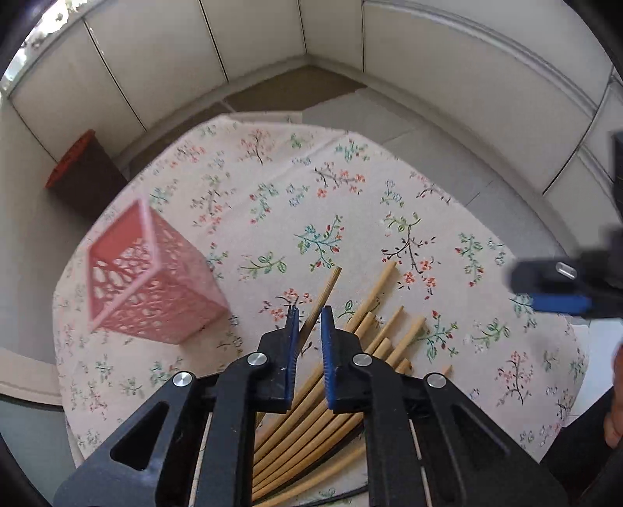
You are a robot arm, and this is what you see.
Query: distance camera the point at 176,325
Report lengths in inches.
Result: about 6.7 inches
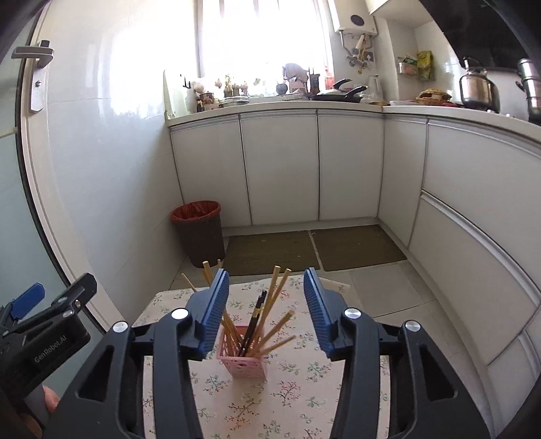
Query: distance camera the point at 147,253
Report lengths in inches.
Result: about 30.5 inches
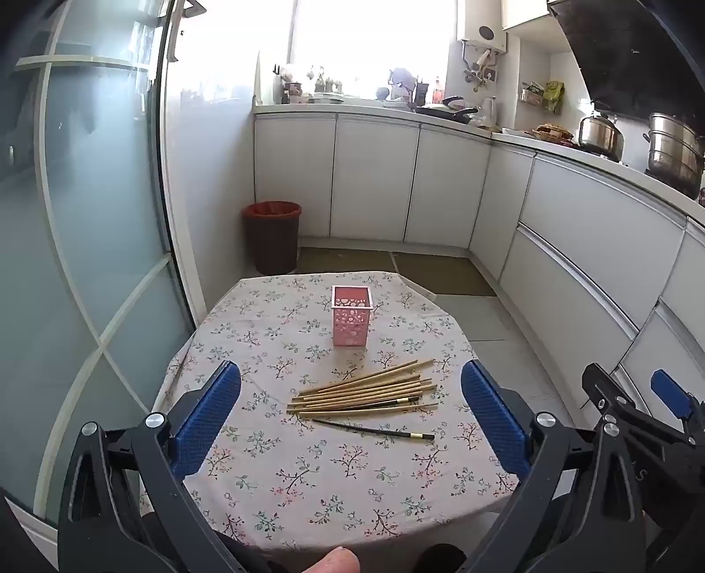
Query: distance camera the point at 265,400
Report lengths in inches.
Result: about 16.4 inches
